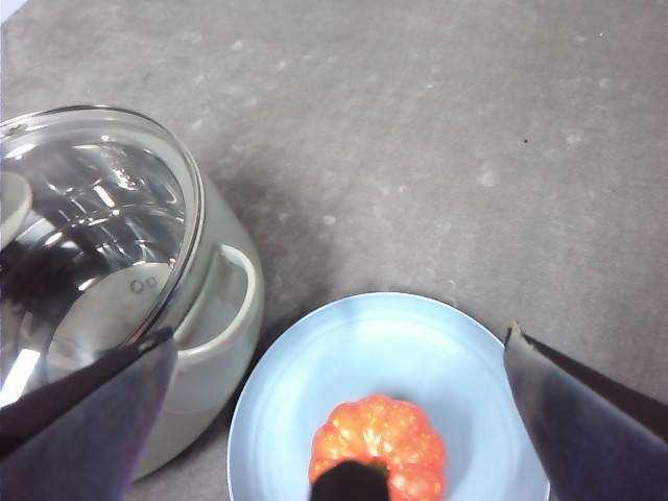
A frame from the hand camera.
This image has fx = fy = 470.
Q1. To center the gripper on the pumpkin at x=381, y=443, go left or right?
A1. Looks like right.

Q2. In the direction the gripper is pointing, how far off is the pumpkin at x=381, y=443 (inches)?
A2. The pumpkin at x=381, y=443 is 3.5 inches ahead.

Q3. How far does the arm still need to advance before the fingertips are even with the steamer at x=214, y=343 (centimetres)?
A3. Approximately 9.2 centimetres.

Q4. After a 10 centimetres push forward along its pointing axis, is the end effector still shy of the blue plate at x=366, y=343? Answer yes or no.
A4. yes

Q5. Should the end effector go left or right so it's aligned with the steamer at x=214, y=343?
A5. I'm going with left.

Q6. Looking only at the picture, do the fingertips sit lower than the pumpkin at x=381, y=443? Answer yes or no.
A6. No.

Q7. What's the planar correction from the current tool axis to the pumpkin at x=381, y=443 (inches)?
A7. It's 0.9 inches to the right and 4.8 inches down in the gripper's frame.

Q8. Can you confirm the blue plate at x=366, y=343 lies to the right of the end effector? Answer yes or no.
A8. yes

